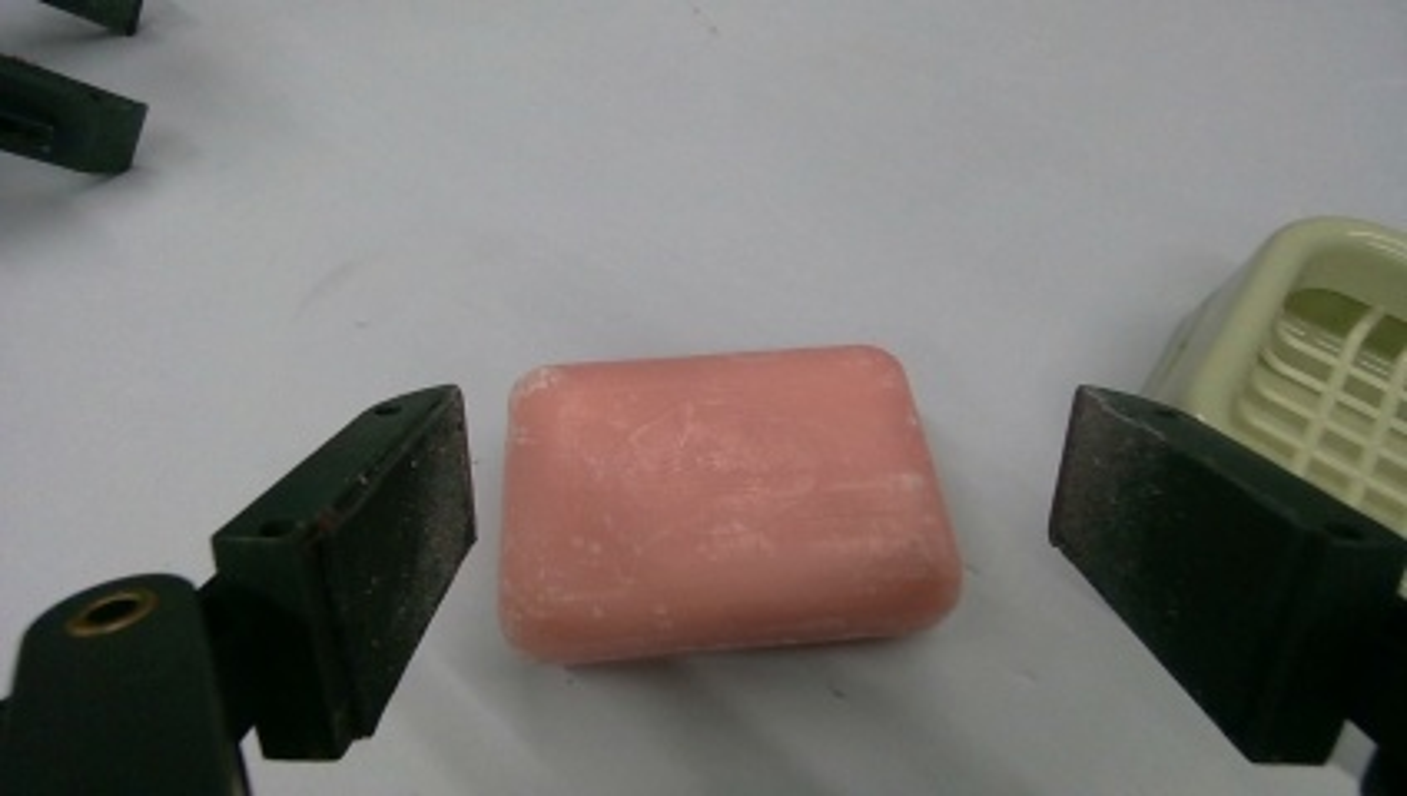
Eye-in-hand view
Confirm or deny: the pink soap bar is wider than 68 mm. No
Compute the real length of the pink soap bar. ~74 mm
